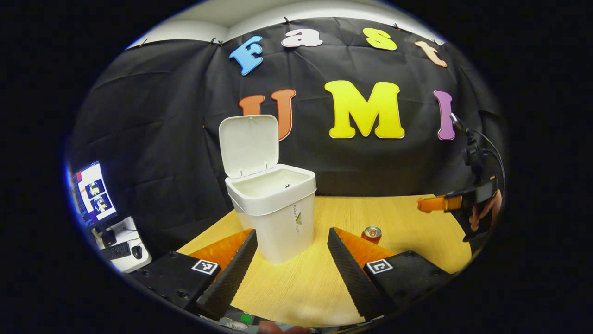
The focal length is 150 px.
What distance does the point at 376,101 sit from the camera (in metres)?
0.503

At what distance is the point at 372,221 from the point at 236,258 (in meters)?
0.559

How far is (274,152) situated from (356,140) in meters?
0.351

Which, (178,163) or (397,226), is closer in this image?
(397,226)

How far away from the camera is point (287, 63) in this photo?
0.564 m

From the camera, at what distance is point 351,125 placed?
1.868ft

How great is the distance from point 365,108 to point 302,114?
28.3 centimetres

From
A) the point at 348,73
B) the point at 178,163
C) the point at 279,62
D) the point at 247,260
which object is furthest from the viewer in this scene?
the point at 178,163

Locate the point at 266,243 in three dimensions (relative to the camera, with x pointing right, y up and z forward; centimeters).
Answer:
(-7.3, -20.8, 32.4)

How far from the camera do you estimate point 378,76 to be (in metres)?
0.460

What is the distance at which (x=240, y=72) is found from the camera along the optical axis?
0.640 metres

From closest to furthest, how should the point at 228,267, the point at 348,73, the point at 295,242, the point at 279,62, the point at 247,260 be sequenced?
the point at 228,267 → the point at 247,260 → the point at 295,242 → the point at 348,73 → the point at 279,62

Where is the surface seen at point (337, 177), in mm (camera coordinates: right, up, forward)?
(198, -38, 670)

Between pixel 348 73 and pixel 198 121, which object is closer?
pixel 348 73

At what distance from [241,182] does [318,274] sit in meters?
0.380

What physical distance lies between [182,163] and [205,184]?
22.5cm

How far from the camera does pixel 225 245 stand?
10.1 cm

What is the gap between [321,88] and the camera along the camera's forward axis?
0.558 meters

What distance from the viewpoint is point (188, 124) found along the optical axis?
671 mm

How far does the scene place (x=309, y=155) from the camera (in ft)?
2.189

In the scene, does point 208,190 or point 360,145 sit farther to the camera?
point 208,190

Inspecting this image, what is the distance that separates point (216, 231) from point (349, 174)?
2.169 feet

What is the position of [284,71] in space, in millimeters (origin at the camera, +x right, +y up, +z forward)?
(-53, 555, 583)
